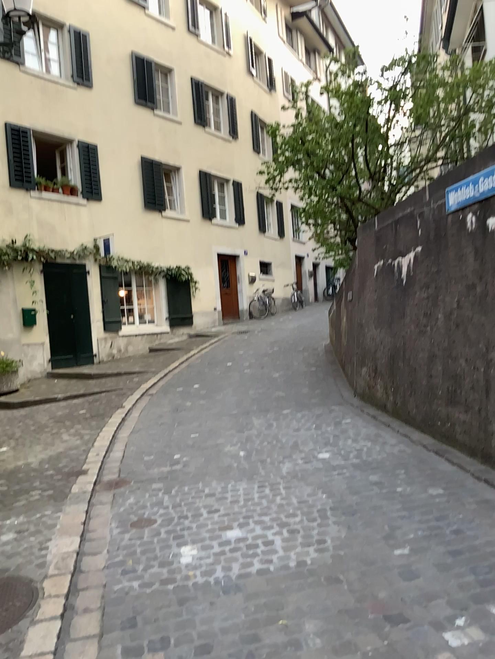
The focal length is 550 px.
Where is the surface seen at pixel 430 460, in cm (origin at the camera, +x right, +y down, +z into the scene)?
(141, 103, 425)

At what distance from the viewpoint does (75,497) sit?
13.6 ft

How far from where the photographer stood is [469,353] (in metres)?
4.32

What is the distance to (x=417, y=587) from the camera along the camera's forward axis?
254cm

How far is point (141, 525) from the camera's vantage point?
11.7 ft

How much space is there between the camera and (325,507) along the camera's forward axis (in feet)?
11.7

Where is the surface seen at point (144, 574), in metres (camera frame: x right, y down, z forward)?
(-0.55, 1.31, 2.92)

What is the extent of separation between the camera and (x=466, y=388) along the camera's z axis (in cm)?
433

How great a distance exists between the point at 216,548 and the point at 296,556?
0.48 metres

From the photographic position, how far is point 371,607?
2416 mm

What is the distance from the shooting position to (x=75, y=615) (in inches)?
102

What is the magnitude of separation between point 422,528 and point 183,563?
1370mm

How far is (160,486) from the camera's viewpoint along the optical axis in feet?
13.9

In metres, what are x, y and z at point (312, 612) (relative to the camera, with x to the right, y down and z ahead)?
(0.28, 1.26, 2.42)
